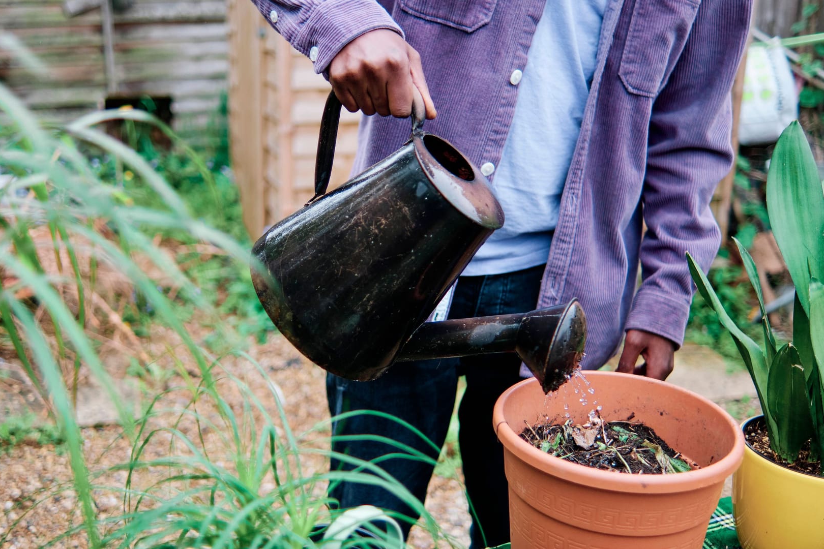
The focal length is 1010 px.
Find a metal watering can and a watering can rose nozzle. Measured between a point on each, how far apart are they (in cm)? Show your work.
Metal watering can: at (398, 266), depth ≈ 97.3 cm
Watering can rose nozzle: at (508, 334), depth ≈ 97.9 cm
Gap across the image ≈ 12.6 cm
Depth gap = 97.9 - 97.3 = 0.6 cm
Distance = sqrt(gap across the image^2 + depth gap^2) = sqrt(12.6^2 + 0.6^2) = 12.6 cm
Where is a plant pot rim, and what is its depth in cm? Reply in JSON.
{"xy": [611, 476], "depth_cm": 91.9}
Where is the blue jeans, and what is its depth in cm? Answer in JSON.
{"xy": [433, 414], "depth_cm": 131.4}
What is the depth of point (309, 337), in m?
1.010
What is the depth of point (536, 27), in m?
1.218
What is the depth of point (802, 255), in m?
1.065
